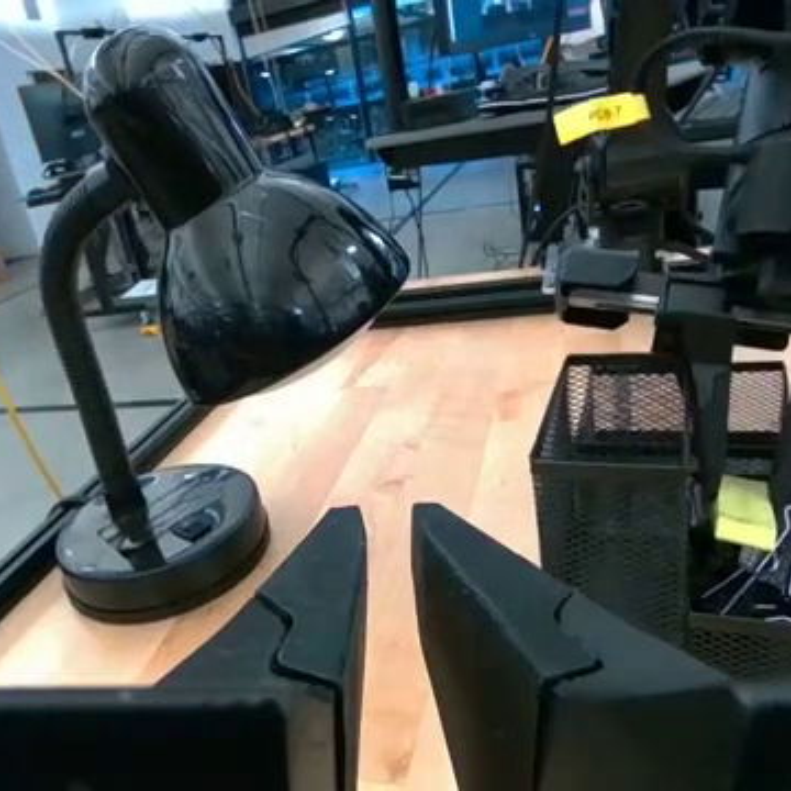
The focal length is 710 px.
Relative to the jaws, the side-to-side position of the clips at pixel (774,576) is 16.8 centimeters right.
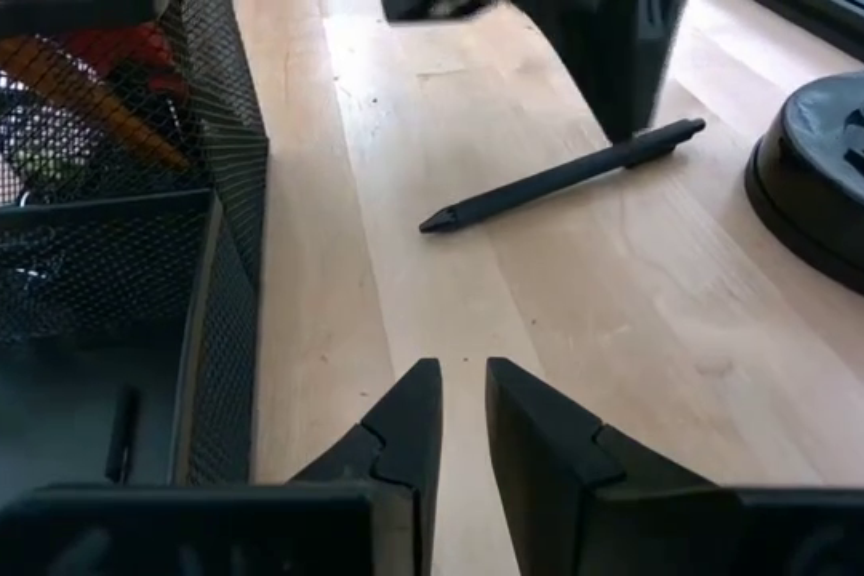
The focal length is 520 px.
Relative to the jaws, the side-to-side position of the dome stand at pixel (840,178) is 14.2 centimeters right.
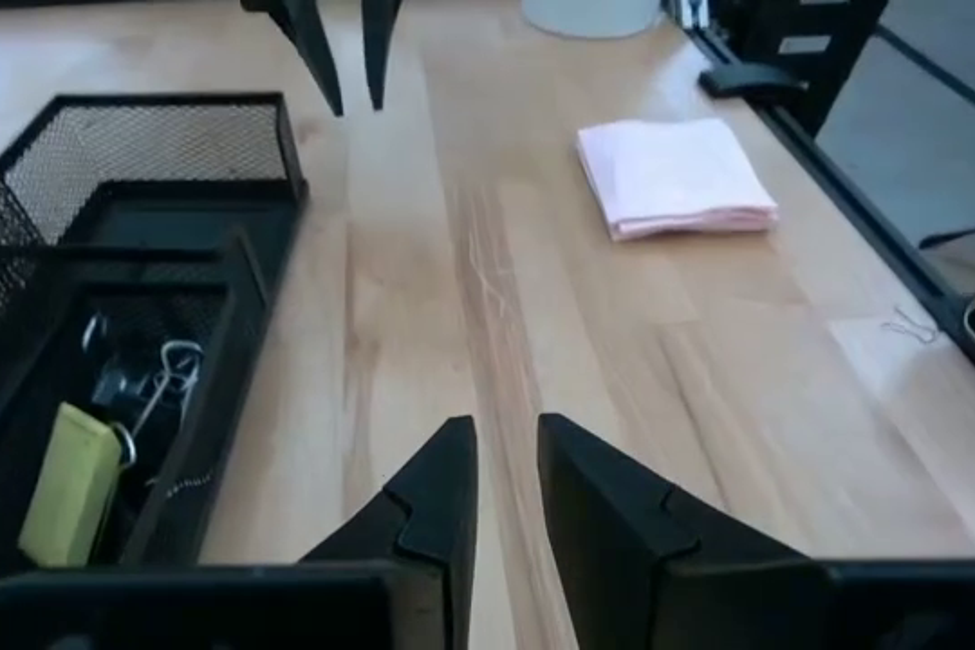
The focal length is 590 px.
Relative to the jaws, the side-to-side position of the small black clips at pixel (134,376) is 11.9 centimeters left.
